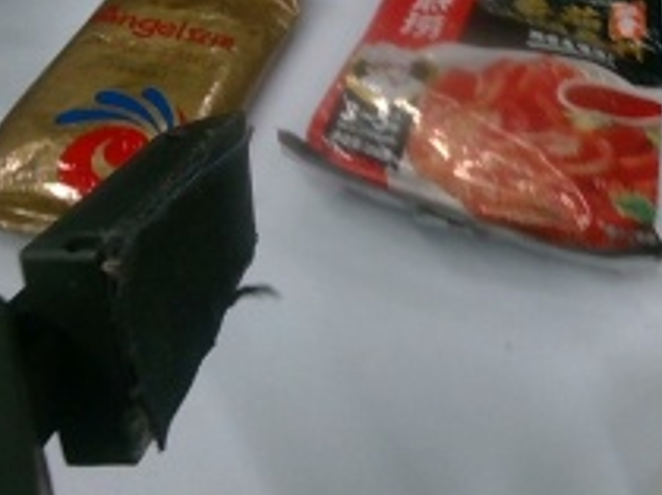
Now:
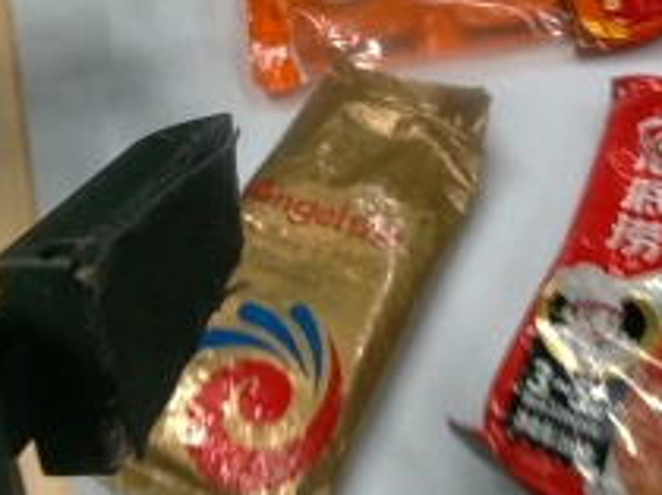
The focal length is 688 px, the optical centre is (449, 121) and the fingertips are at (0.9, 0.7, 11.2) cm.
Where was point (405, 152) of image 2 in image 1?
out of view
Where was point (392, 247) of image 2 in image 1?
[226, 48]
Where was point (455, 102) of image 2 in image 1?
out of view
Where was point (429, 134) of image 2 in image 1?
out of view
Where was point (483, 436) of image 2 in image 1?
[308, 144]
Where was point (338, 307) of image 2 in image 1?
[184, 88]
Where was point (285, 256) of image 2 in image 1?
[133, 59]
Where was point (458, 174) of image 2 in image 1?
[281, 2]
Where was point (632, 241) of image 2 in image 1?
[420, 28]
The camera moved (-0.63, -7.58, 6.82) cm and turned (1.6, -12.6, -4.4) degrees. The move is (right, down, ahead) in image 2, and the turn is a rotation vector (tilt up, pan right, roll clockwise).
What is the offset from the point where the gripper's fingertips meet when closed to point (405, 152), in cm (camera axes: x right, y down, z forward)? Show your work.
In image 1: out of view, so can't triangulate
Depth by eye ≈ 29.2 cm
Right of the camera = (x − centre x) × depth / focal length = (405 − 449) × 29.2 / 688 = -1.9 cm
Down from the camera = (y − centre y) × depth / focal length = (152 − 121) × 29.2 / 688 = 1.3 cm
From the fingertips = (right, down, depth) − fingertips = (-1.9, 1.3, 29.2) − (0.9, 0.7, 11.2) = (-2.8, 0.6, 18.0) cm
Is that point where the fingertips would close? no
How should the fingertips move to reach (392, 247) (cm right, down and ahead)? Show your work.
In image 1: (226, 48)
Lens distortion: small
With the camera's turn undone = (226, 48) rotated by (-1.6, 12.6, 4.4) degrees = (390, 60)
Shift in y = 60 − 247 = -187 px
Pixels from centre = 60 − 121 = -61 px
Depth = (focal length × move down − pixels from centre × move ahead) / shift = (688 × (-7.58) − (-61) × 6.82) / (-187) = (-5215.04 − (-416.02)) / (-187) = -4799.02 / (-187) = 25.7 cm
Right of the camera = (x − centre x) × depth / focal length = (392 − 449) × 25.7 / 688 = -2.1 cm
Down from the camera = (y − centre y) × depth / focal length = (247 − 121) × 25.7 / 688 = 4.7 cm
From the fingertips = (right, down, depth) − fingertips = (-2.1, 4.7, 25.7) − (0.9, 0.7, 11.2) = (-3.0, 4.0, 14.5) cm
Is that point where the fingertips would close? no
